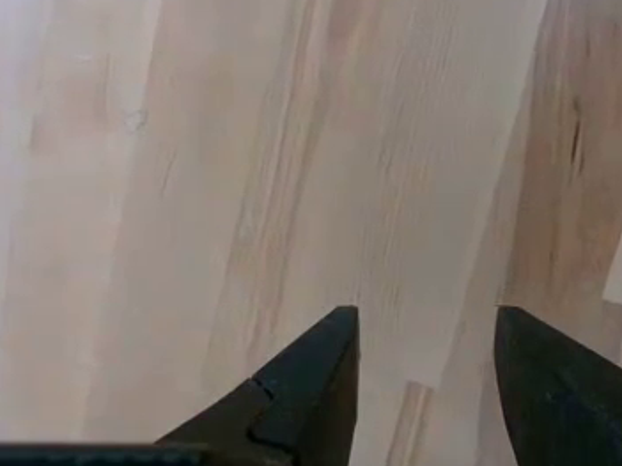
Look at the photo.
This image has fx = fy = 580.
Prompt: Give me the range from the camera to the spot at pixel <491, 252>.
Response: 19.3 centimeters.

Prompt: What is the depth value of the spot at pixel <302, 271>?
Response: 21.3 centimeters.

Prompt: Camera distance of the spot at pixel <311, 73>?
Response: 20.5 centimeters.

